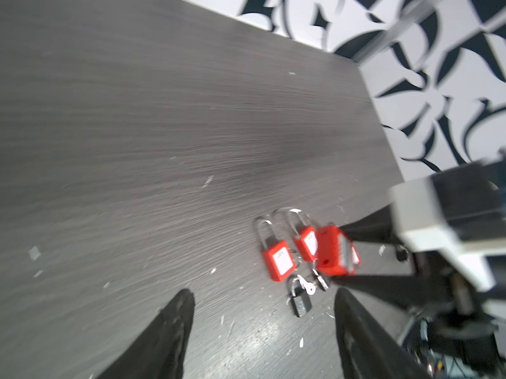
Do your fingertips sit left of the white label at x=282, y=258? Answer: yep
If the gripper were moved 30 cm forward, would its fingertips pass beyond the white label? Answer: yep
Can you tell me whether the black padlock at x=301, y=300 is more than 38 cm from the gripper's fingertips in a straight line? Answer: nope
